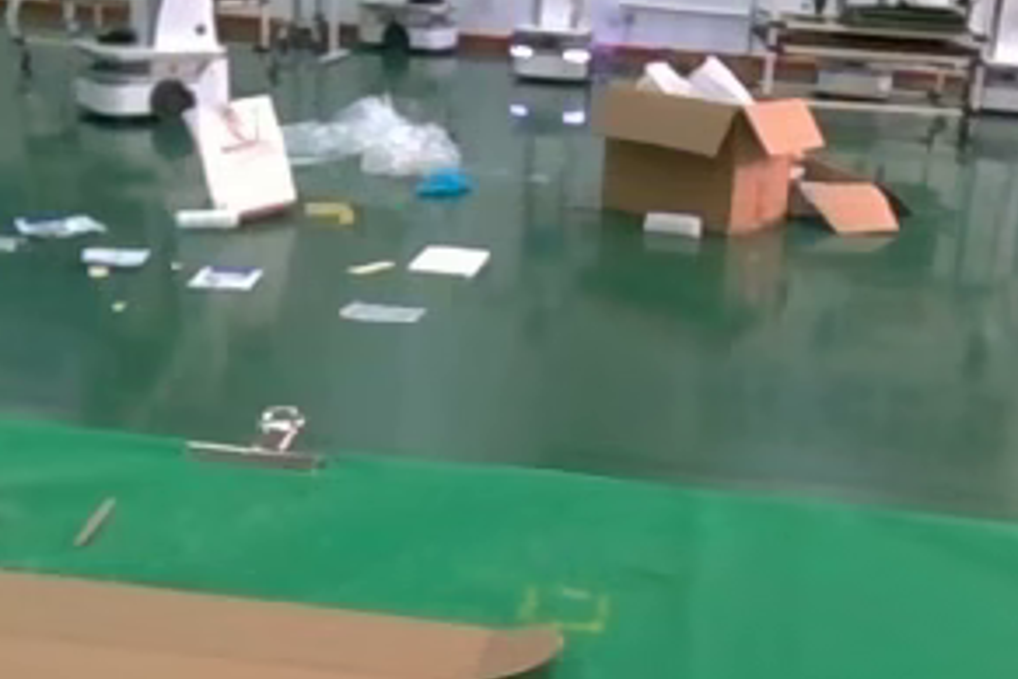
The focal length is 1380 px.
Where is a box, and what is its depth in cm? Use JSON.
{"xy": [708, 159], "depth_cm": 402.5}
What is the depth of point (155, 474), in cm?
73.0
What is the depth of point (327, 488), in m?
0.727
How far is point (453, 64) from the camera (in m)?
5.820
